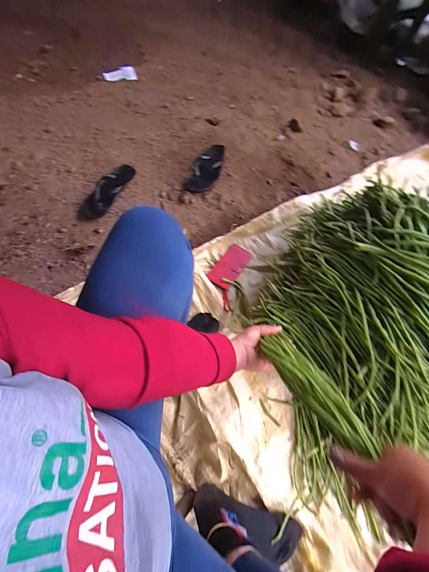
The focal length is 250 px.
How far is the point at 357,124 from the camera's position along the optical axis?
1.15 meters

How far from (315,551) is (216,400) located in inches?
13.74

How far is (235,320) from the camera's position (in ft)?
2.46

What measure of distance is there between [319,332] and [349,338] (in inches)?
2.62

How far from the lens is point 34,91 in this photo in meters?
1.19

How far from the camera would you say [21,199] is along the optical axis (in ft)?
3.14

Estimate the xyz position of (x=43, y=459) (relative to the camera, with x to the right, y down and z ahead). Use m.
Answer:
(-0.123, 0.125, 0.183)

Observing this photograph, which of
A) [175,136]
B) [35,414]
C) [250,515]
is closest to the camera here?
[35,414]

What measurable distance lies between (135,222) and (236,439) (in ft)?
1.74

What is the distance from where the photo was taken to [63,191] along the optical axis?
0.98 meters

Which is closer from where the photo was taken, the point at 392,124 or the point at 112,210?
the point at 112,210

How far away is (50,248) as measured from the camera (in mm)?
857

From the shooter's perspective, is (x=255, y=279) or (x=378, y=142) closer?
(x=255, y=279)

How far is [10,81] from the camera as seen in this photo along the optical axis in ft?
4.07

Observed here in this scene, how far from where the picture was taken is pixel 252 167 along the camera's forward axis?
3.324 feet

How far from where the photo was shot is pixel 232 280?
81.7cm

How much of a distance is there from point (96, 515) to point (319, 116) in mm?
1506

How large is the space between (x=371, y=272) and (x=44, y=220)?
3.419ft

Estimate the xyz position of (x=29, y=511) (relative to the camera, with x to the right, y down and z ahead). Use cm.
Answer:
(-12.4, 15.0, 16.9)

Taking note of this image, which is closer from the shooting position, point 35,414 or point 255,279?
point 35,414

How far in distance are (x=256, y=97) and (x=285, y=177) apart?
20.52 inches

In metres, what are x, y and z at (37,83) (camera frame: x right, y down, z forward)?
(-0.838, -0.959, 1.201)

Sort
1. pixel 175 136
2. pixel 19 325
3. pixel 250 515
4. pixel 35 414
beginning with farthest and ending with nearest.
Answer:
pixel 175 136 > pixel 250 515 > pixel 19 325 > pixel 35 414
